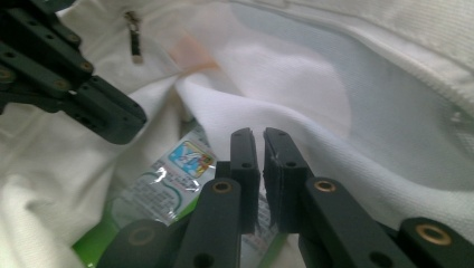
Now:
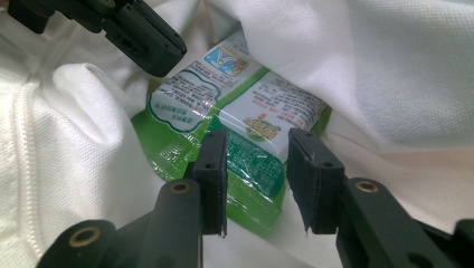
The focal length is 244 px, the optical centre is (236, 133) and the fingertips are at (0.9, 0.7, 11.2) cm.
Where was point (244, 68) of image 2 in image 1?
[208, 166]
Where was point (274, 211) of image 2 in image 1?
out of view
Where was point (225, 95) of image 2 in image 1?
[186, 205]
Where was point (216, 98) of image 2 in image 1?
[175, 211]
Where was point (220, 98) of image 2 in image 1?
[180, 210]
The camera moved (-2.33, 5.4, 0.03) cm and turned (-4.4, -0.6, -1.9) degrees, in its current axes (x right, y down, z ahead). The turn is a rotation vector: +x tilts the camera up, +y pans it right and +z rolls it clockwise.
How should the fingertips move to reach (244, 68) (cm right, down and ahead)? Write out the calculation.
In image 1: (208, 166)
Lens distortion: small
Corrected for the turn = (208, 166) rotated by (4.4, 0.6, 1.9) degrees = (210, 146)
Parallax in y = 146 - 68 = 78 px
Pixels from centre = 146 - 133 = 13 px
Depth = (focal length * move down - pixels from centre * move ahead) / parallax = (244 * 5.4 - 13 * 0.03) / 78 = (1317.6 - 0.39) / 78 = 1317.21 / 78 = 16.9 cm
Right of the camera = (x - centre x) * depth / focal length = (244 - 236) * 16.9 / 244 = 0.6 cm
Down from the camera = (y - centre y) * depth / focal length = (68 - 133) * 16.9 / 244 = -4.5 cm
From the fingertips = (right, down, depth) - fingertips = (0.6, -4.5, 16.9) - (0.9, 0.7, 11.2) = (-0.3, -5.2, 5.7) cm
Would closing now pinch that exact spot? no
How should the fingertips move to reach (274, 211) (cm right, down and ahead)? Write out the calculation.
In image 1: out of view, so can't triangulate
Depth by eye ~ 11.8 cm
Right of the camera = (x - centre x) * depth / focal length = (274 - 236) * 11.8 / 244 = 1.8 cm
Down from the camera = (y - centre y) * depth / focal length = (211 - 133) * 11.8 / 244 = 3.8 cm
From the fingertips = (right, down, depth) - fingertips = (1.8, 3.8, 11.8) - (0.9, 0.7, 11.2) = (0.9, 3.1, 0.6) cm
Would closing now pinch that exact spot? no
